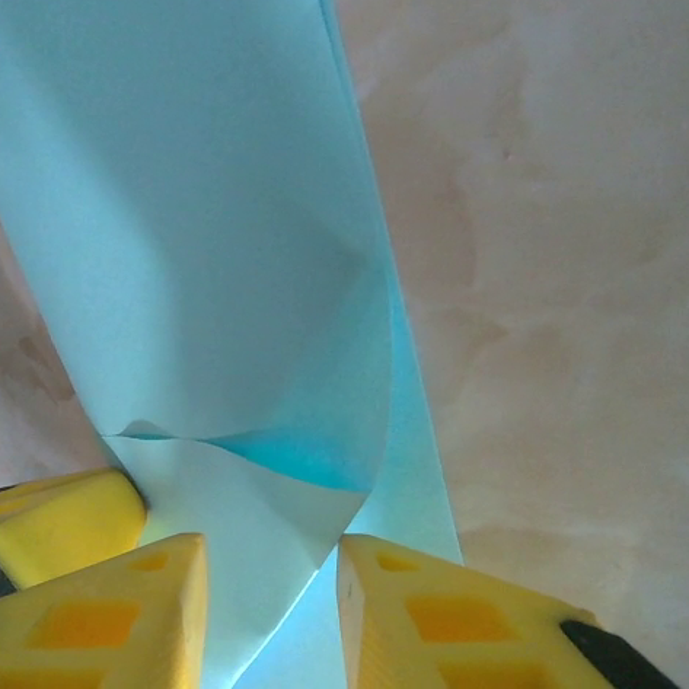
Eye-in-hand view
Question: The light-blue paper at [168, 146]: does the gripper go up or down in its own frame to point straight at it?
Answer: Up

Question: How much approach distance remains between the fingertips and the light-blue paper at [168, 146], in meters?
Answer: 0.036 meters

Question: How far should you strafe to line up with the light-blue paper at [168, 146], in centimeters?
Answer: Left by 1.8 centimeters

